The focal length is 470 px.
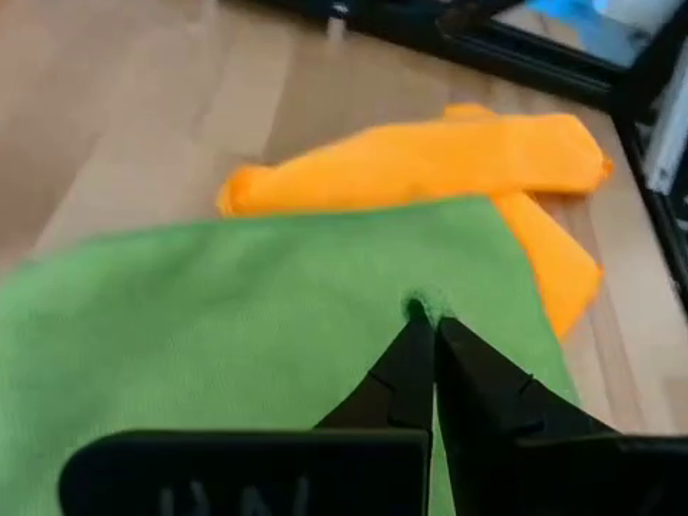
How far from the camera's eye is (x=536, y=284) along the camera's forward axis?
0.281m

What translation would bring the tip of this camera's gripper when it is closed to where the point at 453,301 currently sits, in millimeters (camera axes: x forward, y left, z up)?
(149, -41, -4)

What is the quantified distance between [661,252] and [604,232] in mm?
63

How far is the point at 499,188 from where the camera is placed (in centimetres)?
30.0

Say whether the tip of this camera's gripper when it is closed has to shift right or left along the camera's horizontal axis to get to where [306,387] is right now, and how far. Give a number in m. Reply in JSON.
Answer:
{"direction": "left", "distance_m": 0.039}

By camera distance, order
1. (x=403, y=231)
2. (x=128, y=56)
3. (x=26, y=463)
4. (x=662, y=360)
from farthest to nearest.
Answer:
(x=128, y=56) → (x=662, y=360) → (x=403, y=231) → (x=26, y=463)

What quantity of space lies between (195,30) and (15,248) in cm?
21.8

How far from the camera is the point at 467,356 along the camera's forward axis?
0.264ft

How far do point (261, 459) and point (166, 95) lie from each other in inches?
13.11

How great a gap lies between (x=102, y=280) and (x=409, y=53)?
340mm

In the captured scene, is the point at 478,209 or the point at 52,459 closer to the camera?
the point at 52,459

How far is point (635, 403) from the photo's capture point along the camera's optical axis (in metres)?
0.272

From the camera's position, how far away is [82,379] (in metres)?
0.203

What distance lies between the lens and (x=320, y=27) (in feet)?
1.362

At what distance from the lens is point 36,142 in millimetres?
279

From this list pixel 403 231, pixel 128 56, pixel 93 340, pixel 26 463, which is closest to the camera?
pixel 26 463

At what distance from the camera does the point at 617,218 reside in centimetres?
37.3

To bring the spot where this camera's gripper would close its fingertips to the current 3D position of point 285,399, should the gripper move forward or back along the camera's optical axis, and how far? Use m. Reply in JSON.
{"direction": "forward", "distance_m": 0.114}

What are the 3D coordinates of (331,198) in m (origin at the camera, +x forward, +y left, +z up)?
(0.282, 0.007, 0.036)

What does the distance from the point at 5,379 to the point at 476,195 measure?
25.5 cm

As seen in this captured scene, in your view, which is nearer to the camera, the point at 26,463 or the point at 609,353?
the point at 26,463

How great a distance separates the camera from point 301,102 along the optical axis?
0.353m

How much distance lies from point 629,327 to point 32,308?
1.139 ft

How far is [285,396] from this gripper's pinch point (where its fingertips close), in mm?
132

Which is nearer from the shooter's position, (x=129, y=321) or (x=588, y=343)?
(x=129, y=321)

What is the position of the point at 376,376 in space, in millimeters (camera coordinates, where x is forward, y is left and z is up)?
(74, -5, -19)

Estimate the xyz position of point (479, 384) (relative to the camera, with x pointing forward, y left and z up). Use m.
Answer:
(0.069, -0.021, -0.019)
